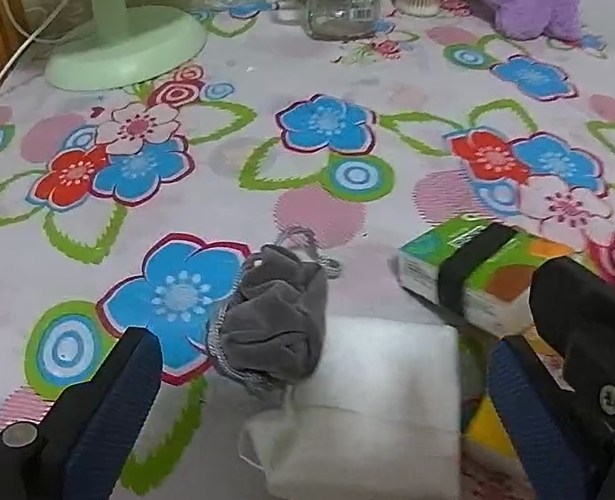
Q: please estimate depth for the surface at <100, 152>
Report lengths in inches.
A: 13.5 inches
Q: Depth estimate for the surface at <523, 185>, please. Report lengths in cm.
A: 30.8 centimeters
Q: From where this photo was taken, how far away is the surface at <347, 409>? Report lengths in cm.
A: 18.2 centimeters
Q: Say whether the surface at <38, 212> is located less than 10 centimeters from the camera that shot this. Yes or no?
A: no
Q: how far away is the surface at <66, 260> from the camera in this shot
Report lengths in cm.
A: 27.0 centimeters
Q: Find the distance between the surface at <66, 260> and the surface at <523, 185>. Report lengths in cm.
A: 29.2 centimeters
